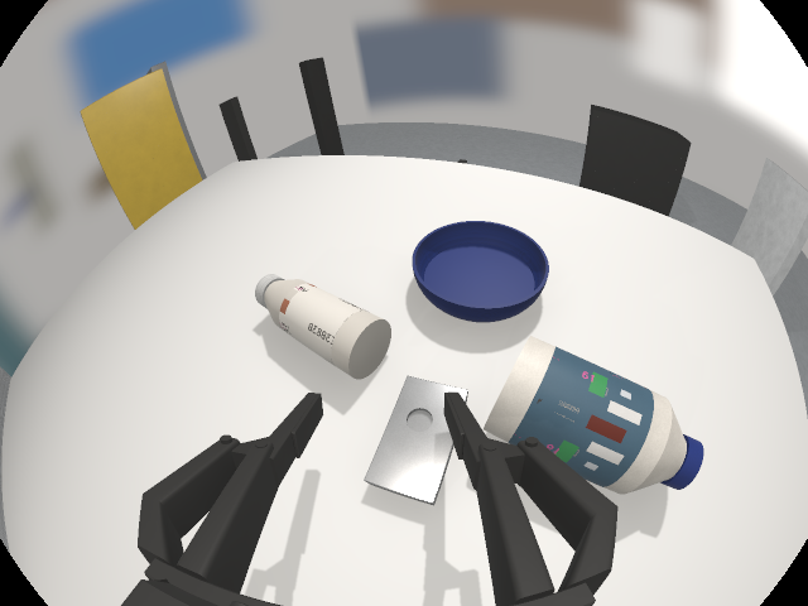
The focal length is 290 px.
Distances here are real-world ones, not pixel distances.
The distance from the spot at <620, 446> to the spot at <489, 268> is 182 mm.
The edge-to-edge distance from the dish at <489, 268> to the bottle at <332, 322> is 38 mm.
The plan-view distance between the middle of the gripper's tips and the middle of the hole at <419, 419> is 17 mm.
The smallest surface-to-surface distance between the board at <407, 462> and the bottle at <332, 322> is 28 mm.
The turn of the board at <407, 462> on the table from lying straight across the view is 70 deg.
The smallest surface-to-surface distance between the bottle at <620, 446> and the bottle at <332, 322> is 85 mm.
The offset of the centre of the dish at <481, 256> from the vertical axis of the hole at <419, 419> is 136 mm.
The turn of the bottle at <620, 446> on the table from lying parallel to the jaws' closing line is 38 deg.
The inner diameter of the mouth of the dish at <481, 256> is 107 mm.
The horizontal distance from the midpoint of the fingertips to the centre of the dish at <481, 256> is 143 mm.
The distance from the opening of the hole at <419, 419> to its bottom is 3 mm.
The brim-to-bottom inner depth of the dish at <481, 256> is 21 mm.
